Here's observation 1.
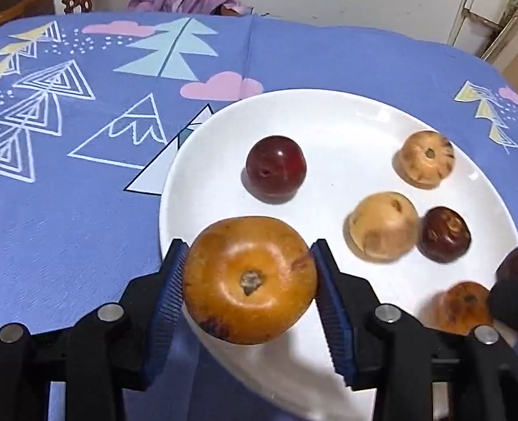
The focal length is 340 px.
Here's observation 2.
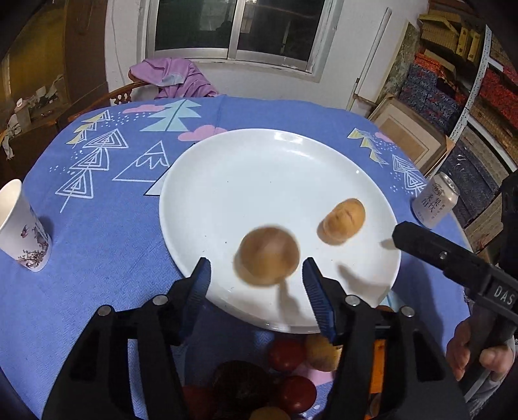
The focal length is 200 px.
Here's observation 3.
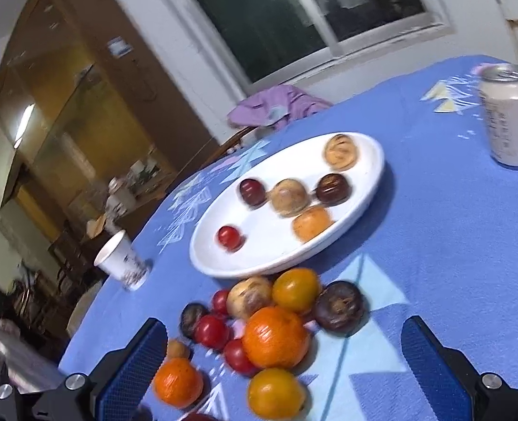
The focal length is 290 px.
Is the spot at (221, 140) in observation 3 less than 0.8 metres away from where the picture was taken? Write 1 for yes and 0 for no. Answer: 0
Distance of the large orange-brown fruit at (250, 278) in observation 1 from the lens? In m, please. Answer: 0.100 metres
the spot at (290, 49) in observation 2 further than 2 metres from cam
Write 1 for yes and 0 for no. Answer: 0
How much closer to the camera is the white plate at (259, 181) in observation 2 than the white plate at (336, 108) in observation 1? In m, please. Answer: 0.043 metres
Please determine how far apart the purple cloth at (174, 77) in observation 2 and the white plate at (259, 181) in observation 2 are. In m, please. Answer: 0.834 metres
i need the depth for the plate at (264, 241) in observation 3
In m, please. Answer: 0.340 metres
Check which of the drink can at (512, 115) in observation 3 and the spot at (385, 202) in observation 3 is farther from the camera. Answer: The spot at (385, 202) in observation 3
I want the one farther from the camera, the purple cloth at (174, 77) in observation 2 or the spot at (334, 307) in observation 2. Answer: The purple cloth at (174, 77) in observation 2
